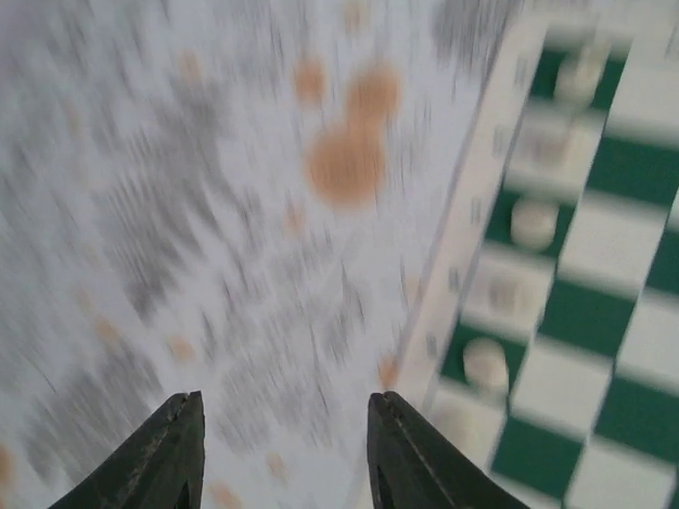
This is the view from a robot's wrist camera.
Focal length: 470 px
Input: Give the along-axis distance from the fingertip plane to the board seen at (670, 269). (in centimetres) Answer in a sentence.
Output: Along where the gripper points, the separation between its tips and the board seen at (670, 269) is 12.3cm.
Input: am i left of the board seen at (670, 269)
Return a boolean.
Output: true
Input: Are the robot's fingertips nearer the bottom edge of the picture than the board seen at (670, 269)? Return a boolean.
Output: True.
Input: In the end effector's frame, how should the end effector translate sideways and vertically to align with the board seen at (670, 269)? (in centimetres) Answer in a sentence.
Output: In gripper coordinates, pointing the fingers straight at the board seen at (670, 269) calls for a shift of 18.2cm right and 3.0cm down.
